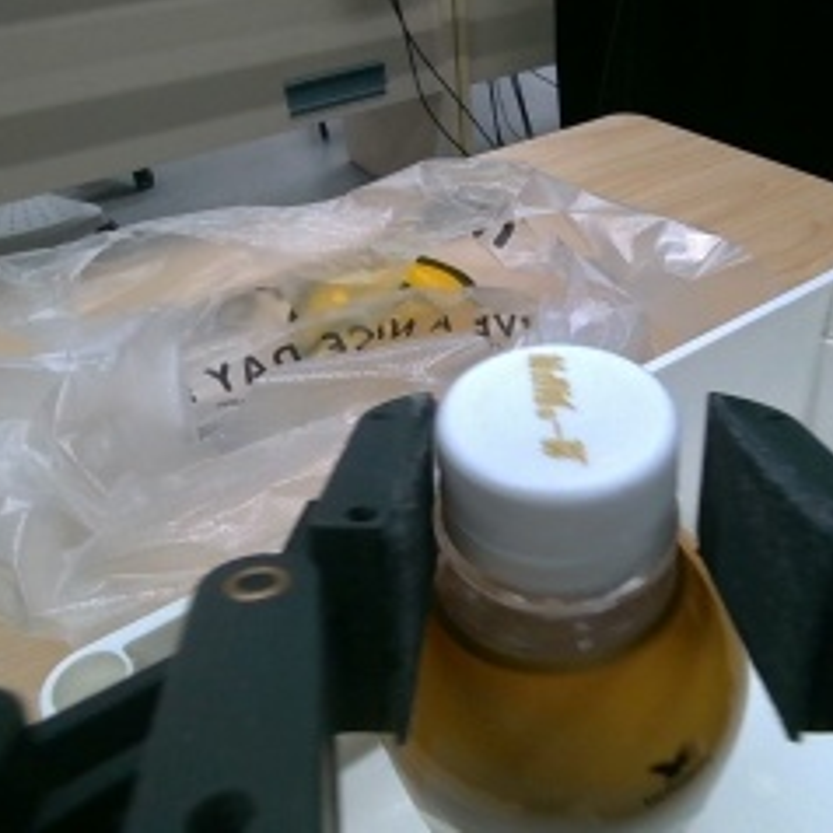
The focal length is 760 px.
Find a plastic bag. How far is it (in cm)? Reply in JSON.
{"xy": [141, 376], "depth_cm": 28.1}
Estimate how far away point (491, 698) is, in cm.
8.3
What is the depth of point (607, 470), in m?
0.071
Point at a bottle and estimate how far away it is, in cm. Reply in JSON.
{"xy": [586, 663], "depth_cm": 8.2}
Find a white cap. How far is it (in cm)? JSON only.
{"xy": [554, 425], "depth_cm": 7.6}
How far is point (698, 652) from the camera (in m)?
0.087
